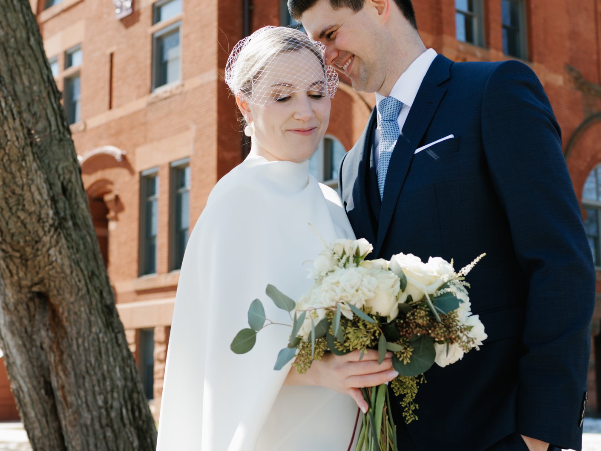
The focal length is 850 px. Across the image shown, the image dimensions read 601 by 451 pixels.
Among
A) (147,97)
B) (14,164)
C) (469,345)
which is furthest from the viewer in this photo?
(147,97)

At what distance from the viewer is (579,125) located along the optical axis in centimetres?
1866

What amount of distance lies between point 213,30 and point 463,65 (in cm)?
1554

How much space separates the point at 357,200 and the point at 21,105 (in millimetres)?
2880

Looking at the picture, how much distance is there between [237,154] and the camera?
17267 mm

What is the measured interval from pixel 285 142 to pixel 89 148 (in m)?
19.5

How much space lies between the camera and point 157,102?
19212 millimetres

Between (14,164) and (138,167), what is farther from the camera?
(138,167)

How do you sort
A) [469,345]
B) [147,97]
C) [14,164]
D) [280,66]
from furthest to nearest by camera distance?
1. [147,97]
2. [14,164]
3. [280,66]
4. [469,345]

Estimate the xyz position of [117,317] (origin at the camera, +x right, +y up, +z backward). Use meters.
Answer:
(-1.19, -0.60, -5.70)

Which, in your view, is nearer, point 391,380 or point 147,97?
point 391,380

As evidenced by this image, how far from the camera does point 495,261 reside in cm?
262

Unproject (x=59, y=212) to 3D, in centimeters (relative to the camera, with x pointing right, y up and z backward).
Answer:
(-146, 8, -528)

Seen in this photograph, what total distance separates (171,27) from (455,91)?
17.4 metres

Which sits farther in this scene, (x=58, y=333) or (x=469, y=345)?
(x=58, y=333)

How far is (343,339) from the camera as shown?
2.33 m

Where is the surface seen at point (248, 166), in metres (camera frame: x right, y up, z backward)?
(-0.18, 0.20, -2.95)

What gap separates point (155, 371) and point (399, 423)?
16.1m

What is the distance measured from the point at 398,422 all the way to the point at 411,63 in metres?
1.22

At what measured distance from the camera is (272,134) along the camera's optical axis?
2943mm

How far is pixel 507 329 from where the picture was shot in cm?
256

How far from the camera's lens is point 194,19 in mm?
18346

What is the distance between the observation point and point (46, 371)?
5568mm
